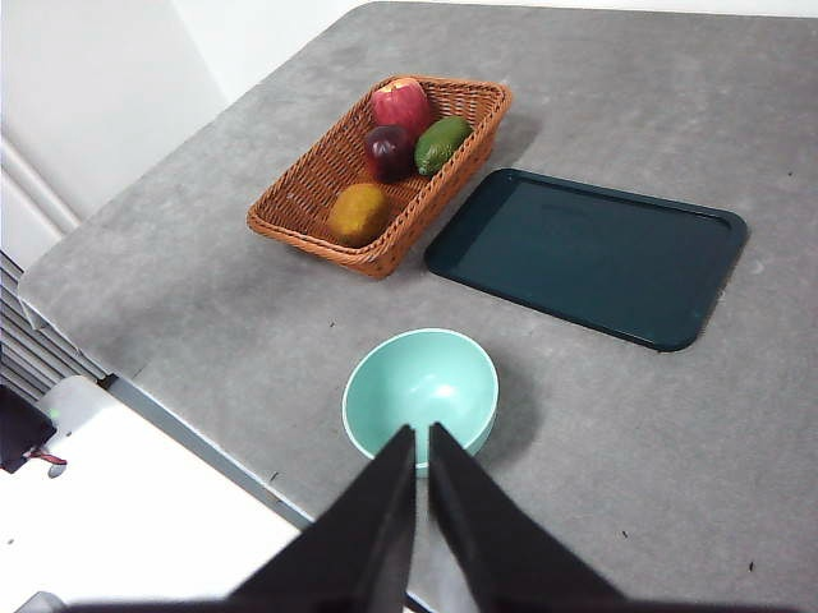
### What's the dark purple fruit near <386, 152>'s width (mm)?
Around 53 mm

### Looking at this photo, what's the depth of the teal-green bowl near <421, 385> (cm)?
Around 48.4 cm

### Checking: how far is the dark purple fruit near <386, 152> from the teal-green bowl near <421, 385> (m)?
Around 0.283 m

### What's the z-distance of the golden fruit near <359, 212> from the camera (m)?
Around 0.567 m

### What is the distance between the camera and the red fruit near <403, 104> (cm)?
Around 66.0 cm

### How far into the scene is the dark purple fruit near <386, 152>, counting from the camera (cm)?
Around 63.6 cm

